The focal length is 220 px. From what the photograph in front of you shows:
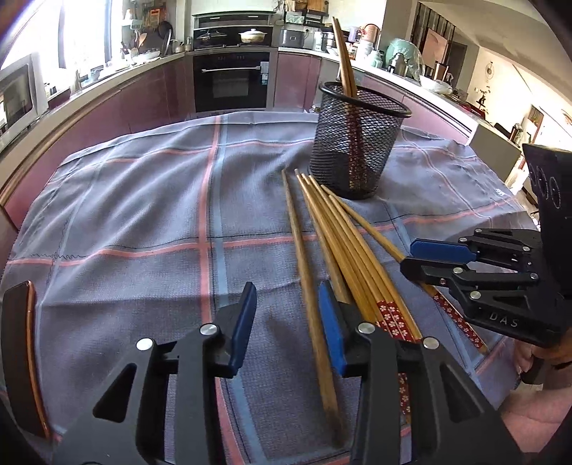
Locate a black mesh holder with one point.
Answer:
[354,143]

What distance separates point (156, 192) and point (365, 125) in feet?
0.628

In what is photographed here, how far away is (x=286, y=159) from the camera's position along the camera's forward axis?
0.763 feet

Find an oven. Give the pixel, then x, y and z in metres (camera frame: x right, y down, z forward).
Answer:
(233, 79), at (-0.529, -1.466, 1.720)

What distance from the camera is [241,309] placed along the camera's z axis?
0.301 feet

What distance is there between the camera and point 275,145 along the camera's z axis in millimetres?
254

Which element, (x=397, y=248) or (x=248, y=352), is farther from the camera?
(x=397, y=248)

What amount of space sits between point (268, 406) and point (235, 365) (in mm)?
52

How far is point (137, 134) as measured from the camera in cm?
25.0

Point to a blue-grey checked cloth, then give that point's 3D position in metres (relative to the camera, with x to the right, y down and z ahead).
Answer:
(143, 214), at (-0.123, -0.014, 0.158)

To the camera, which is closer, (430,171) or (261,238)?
(261,238)

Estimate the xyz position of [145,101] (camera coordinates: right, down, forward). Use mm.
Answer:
(-756, -691, 835)

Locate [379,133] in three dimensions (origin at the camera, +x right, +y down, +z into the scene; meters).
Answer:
(0.075, -0.080, 0.156)

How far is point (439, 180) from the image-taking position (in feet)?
0.860

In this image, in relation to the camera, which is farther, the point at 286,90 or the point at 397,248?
the point at 286,90

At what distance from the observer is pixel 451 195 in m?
0.242

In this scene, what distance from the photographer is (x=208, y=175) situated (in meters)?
0.199

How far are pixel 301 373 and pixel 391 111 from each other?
0.187 meters

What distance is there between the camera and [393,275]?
0.153m

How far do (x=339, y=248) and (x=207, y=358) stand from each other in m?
0.120
